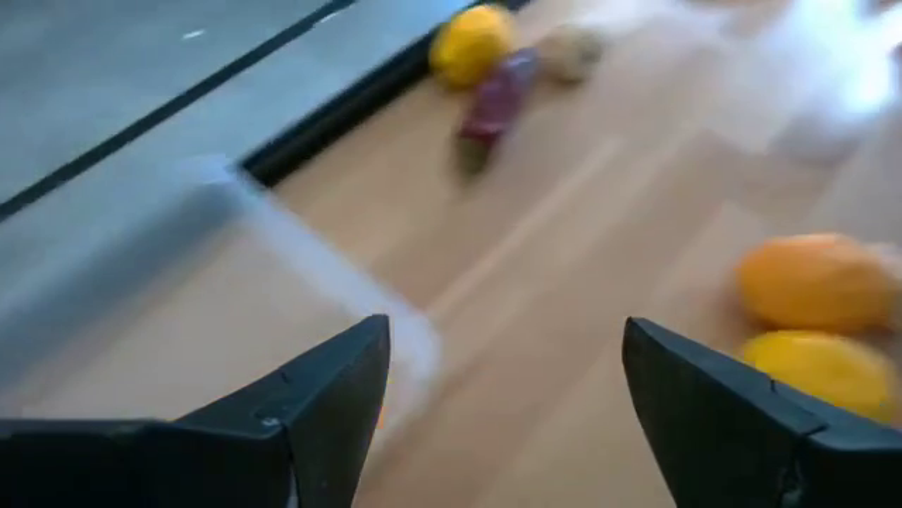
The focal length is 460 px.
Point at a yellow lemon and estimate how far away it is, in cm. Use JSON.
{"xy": [474, 41], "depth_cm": 33.8}
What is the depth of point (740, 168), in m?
0.331
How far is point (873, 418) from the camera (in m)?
0.218
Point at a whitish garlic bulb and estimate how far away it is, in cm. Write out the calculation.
Location: (571, 47)
Opposite edges: (553, 30), (592, 69)
Apparent span = √((592 - 553)² + (69 - 30)²) = 55 px
Actual span ≈ 4.3 cm
Depth = focal length · actual span / apparent span = 460 · 4.3 / 55 = 36.0 cm
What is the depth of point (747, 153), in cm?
33.7
